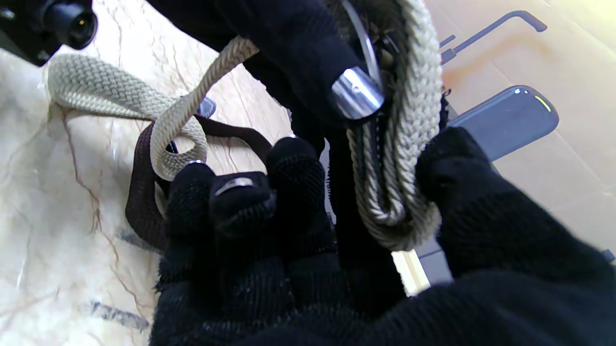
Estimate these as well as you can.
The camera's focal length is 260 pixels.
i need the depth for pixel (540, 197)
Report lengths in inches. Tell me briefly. The distance from the camera to pixel (540, 197) is 12.3 inches.
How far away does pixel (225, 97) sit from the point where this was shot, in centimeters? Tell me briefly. The camera is separated from pixel (225, 97) by 44.6 centimeters.
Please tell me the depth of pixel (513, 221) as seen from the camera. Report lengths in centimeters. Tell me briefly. Pixel (513, 221) sits 6.1 centimeters from the camera.
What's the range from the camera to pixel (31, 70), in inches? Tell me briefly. From where the picture was taken, pixel (31, 70) is about 7.8 inches away.
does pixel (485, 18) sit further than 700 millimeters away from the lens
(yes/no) no
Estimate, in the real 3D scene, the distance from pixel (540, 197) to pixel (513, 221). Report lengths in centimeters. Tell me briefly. The distance from pixel (540, 197) to pixel (513, 221) is 34.4 centimeters.
